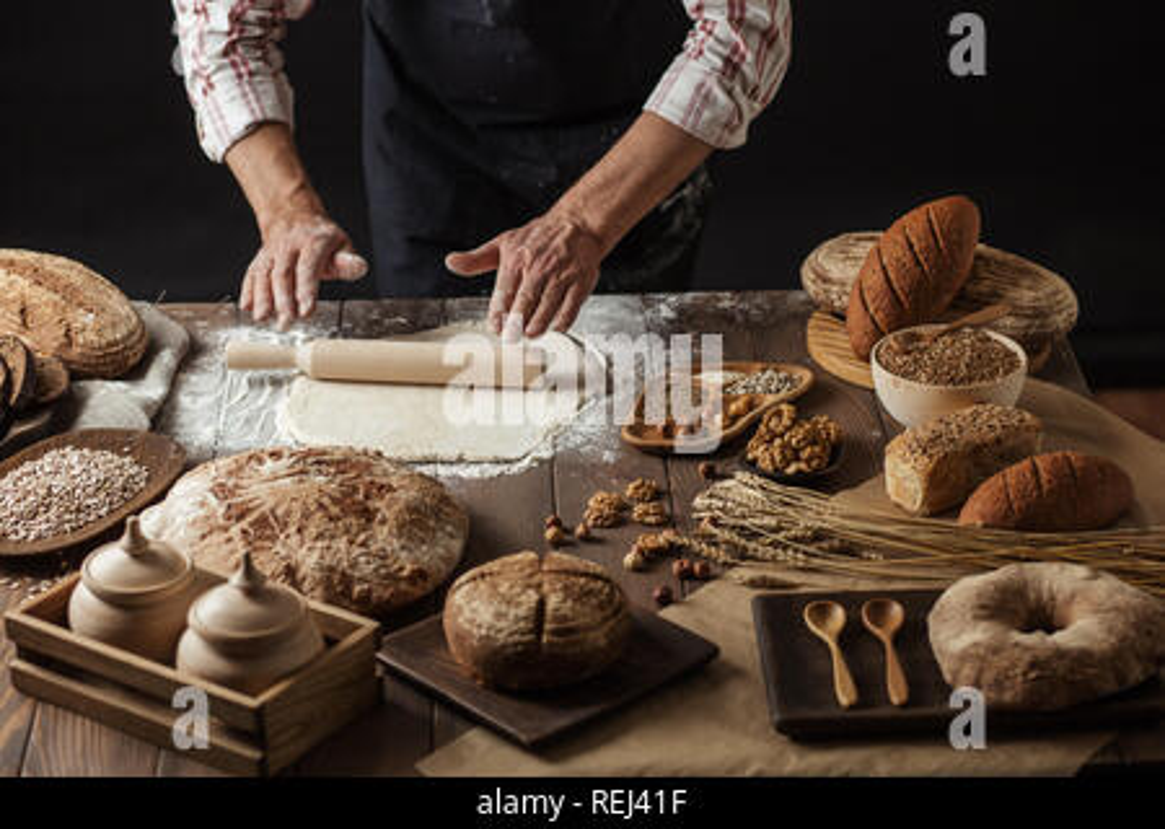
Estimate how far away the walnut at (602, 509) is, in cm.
220.3
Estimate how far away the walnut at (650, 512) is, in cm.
220.3
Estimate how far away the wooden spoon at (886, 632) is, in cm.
187.2
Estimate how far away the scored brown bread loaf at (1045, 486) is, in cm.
212.1
